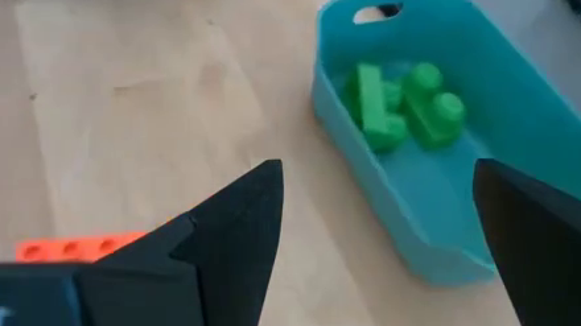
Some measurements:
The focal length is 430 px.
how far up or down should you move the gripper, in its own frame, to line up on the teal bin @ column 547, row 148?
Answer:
down 80 millimeters
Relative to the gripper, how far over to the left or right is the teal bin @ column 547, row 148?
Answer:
right 137 millimeters
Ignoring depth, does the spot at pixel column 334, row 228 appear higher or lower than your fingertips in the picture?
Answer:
lower
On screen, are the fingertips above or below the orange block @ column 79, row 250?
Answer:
above
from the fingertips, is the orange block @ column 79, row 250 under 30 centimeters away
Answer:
yes
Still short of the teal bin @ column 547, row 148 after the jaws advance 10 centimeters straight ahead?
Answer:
yes
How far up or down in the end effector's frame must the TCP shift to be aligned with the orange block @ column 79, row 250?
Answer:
down 84 millimeters
